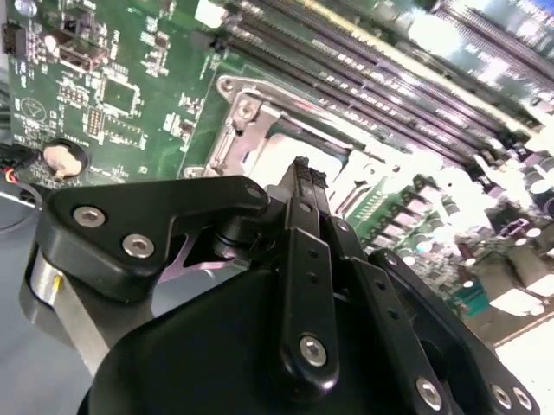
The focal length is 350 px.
**I'd like the distance from the camera to the spot at (17,147). Answer in inches.**
Approx. 7.3 inches

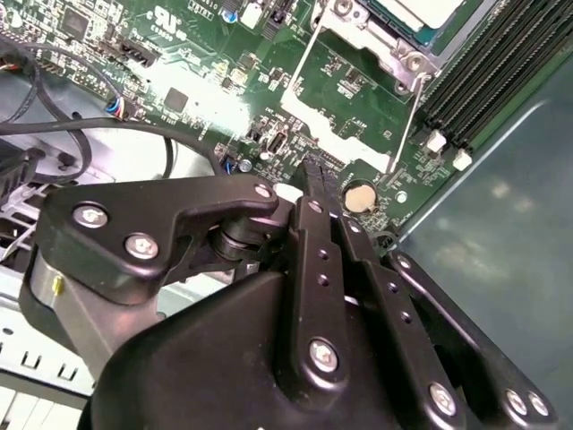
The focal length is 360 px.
**I'd like the distance from the camera to the spot at (125,72). Answer in inches.**
Approx. 7.4 inches

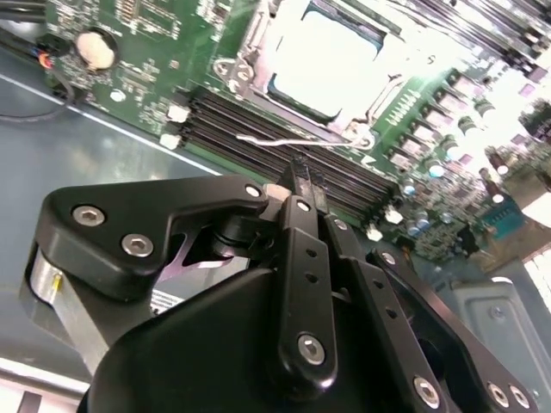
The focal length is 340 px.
**I'd like the distance from the camera to the spot at (104,163). Answer in inches.**
Approx. 7.6 inches

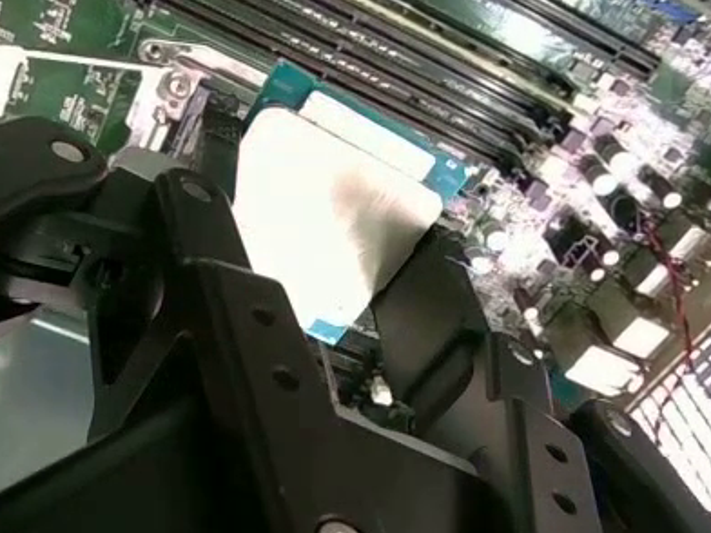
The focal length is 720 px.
**I'd like the distance from the camera to the spot at (31,388). Answer in inches.**
Approx. 9.9 inches

